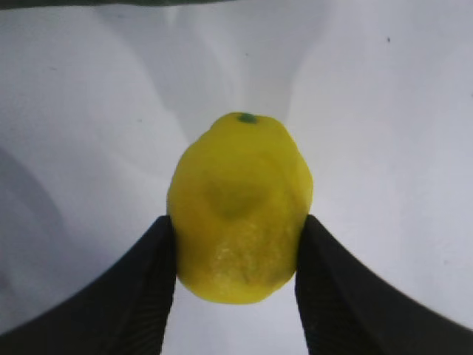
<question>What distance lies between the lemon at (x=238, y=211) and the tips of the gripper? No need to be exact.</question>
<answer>The gap between the jaw tips and the lemon at (x=238, y=211) is about 1 inch.</answer>
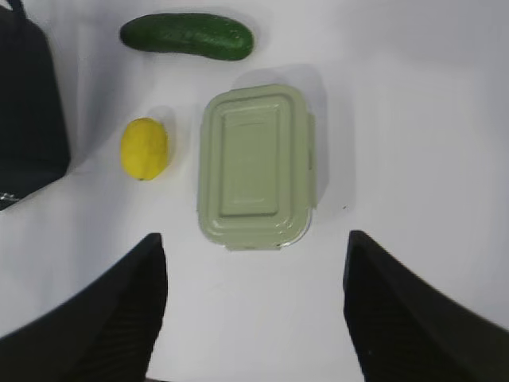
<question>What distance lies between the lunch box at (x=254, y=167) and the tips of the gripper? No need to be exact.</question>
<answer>The gap between the jaw tips and the lunch box at (x=254, y=167) is about 9 inches.</answer>
